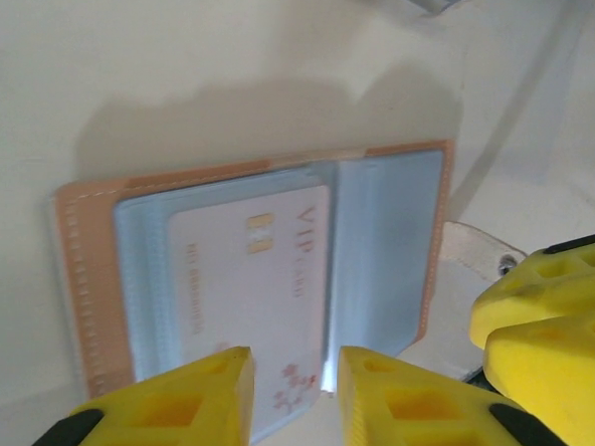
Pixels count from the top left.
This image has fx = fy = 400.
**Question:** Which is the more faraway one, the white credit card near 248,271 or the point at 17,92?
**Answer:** The white credit card near 248,271

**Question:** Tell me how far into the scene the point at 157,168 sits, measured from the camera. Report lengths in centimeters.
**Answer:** 10.0cm

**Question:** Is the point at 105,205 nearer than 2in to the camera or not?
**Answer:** Nope

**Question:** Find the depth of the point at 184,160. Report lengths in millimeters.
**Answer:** 104mm

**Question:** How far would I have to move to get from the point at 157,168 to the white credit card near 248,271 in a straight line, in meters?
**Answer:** 0.039m

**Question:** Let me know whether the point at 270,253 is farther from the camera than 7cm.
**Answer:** Yep

